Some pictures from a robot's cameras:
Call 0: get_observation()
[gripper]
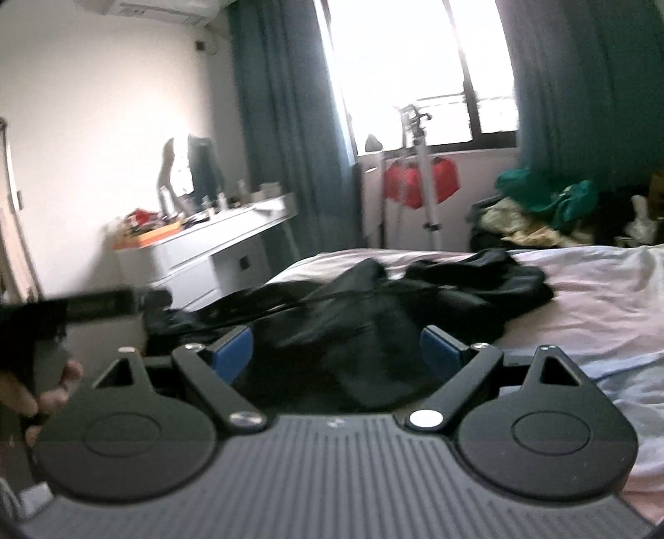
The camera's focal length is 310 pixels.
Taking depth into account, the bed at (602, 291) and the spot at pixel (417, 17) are 2.0 m apart.
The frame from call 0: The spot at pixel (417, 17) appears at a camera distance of 1.5 m.
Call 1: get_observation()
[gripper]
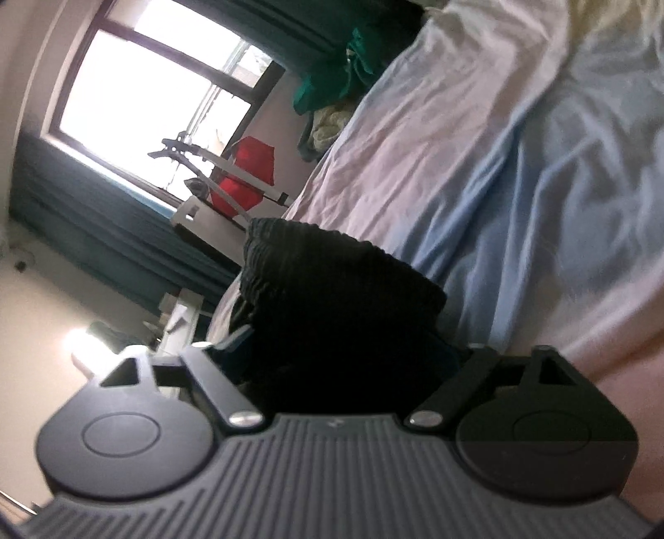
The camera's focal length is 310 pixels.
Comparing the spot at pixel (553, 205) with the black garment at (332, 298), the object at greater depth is the spot at pixel (553, 205).
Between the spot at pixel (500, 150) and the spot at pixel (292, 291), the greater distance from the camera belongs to the spot at pixel (500, 150).
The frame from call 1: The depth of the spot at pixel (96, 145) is 1.5 m.
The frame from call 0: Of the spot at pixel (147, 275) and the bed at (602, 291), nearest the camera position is the bed at (602, 291).
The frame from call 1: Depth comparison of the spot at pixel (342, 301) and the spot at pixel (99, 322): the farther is the spot at pixel (99, 322).
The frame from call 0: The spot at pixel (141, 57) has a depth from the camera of 1.3 m.
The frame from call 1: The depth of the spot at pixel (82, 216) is 1.5 m.
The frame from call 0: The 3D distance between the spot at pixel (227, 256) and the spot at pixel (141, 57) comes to 1.5 m.
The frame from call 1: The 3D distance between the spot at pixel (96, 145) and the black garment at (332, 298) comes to 2.3 m.
